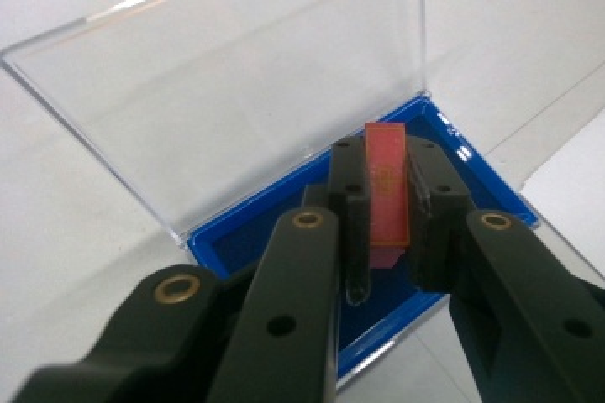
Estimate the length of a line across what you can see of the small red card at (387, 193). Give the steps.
Real span ≈ 4.4 cm
Edges: (384, 122), (390, 265)
Span in pixels = √((390 - 384)² + (265 - 122)²) = 143 px
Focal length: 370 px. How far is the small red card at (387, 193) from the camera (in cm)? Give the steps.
Depth = focal length · real span / span in pixels = 370 · 4.4 / 143 = 11.4 cm
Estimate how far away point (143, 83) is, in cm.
19.6
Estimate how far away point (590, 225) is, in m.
0.179
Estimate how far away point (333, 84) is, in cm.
20.2
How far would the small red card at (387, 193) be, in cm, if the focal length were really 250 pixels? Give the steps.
Depth = focal length · real span / span in pixels = 250 · 4.4 / 143 = 7.7 cm
